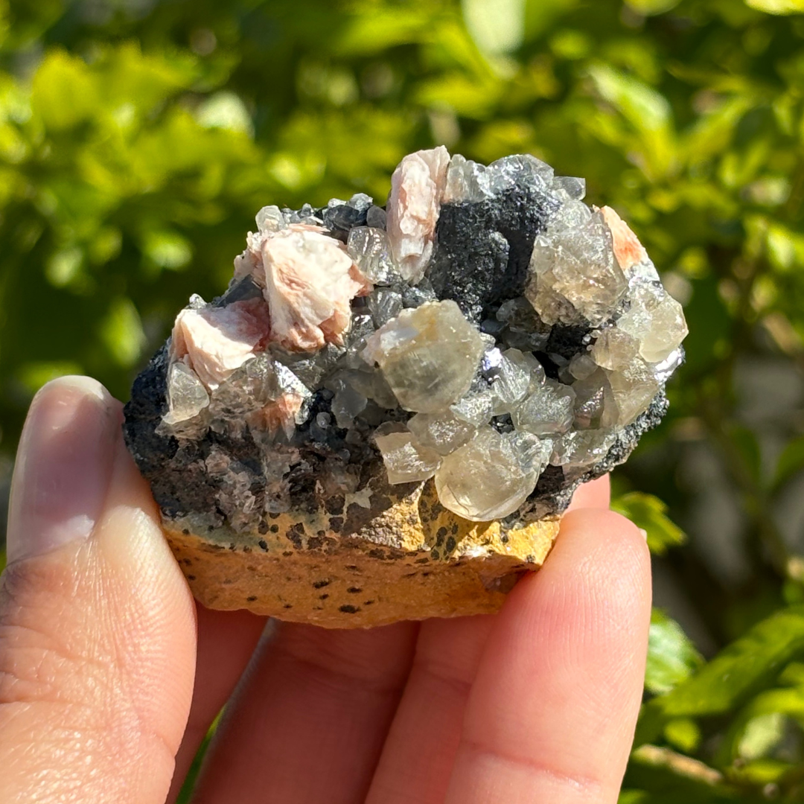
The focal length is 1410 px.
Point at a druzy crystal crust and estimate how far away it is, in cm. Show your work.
Pixel: (415, 352)
Edges: (126, 424), (664, 292)
Span in pixels = √((664 − 126)² + (424 − 292)²) = 554 px
True span ≈ 4.7 cm
Depth = focal length × true span / span in pixels = 1410 × 4.7 / 554 = 12.0 cm
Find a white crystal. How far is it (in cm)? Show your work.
Pixel: (415, 208)
Edges: (405, 278), (424, 150)
Span in pixels = √((424 − 405)² + (278 − 150)²) = 129 px
True span ≈ 1.1 cm
Depth = focal length × true span / span in pixels = 1410 × 1.1 / 129 = 12.0 cm
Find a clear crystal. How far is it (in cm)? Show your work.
Pixel: (575, 269)
Edges: (575, 201), (575, 323)
Span in pixels = 323 − 201 = 122 px
True span ≈ 1.0 cm
Depth = focal length × true span / span in pixels = 1410 × 1.0 / 122 = 11.6 cm
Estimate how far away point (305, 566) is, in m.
0.124
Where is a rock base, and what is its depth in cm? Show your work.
Pixel: (362, 564)
Edges: (182, 568), (549, 552)
Span in pixels = √((549 − 182)² + (568 − 552)²) = 367 px
True span ≈ 3.3 cm
Depth = focal length × true span / span in pixels = 1410 × 3.3 / 367 = 12.7 cm
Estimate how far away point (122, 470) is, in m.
0.121
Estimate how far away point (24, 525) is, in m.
0.120
